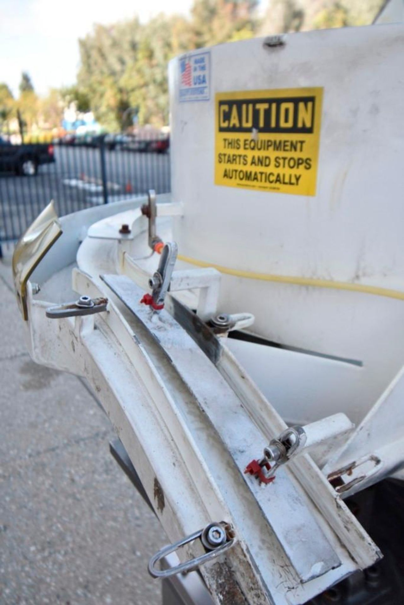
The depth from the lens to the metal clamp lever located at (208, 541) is 499 mm.
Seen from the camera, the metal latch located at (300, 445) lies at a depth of 517 mm.
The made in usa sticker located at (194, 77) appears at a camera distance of 754 mm.
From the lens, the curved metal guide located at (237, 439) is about 578 mm away.
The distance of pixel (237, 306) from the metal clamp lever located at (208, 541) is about 320 mm.
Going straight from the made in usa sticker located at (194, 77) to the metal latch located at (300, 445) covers 398 mm.
